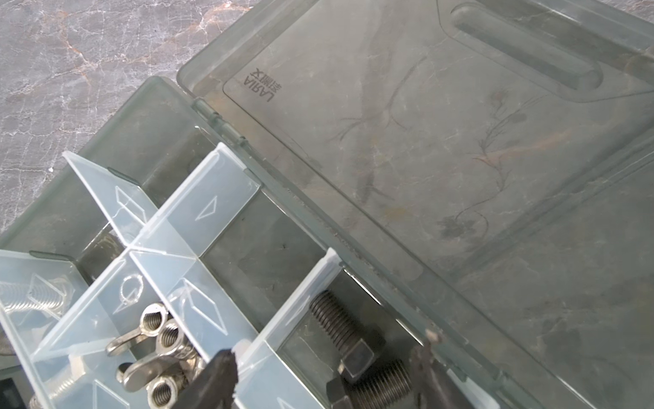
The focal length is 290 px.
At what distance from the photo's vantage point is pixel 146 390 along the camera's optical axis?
6.26 inches

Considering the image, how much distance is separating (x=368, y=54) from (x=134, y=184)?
0.187 m

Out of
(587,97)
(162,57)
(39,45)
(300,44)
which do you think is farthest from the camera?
(39,45)

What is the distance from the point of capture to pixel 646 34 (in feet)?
0.607

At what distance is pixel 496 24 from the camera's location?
202 mm

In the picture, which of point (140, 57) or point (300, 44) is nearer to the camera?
point (300, 44)

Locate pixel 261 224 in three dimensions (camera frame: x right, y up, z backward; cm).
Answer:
(-4.3, -1.2, -18.5)

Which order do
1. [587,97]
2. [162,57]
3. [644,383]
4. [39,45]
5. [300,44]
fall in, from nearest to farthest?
1. [644,383]
2. [587,97]
3. [300,44]
4. [162,57]
5. [39,45]

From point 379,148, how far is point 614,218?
0.422ft

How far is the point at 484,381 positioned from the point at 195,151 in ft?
0.681

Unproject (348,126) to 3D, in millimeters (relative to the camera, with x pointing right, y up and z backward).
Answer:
(14, 49, -196)

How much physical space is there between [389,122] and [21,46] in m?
0.364

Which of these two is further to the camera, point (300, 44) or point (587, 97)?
point (300, 44)

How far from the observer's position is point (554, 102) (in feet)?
0.598

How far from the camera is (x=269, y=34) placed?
8.78 inches

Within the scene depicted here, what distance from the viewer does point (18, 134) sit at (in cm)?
24.0

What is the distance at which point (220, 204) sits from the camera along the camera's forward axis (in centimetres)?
16.7

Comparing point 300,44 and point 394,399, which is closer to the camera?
point 394,399

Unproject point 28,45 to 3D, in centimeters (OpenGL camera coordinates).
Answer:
(-29.5, 14.6, -27.0)

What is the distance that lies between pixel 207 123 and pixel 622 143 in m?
0.234

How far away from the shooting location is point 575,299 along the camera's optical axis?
15.3 centimetres

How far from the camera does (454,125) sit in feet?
0.614

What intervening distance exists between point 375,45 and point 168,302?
20.1 centimetres
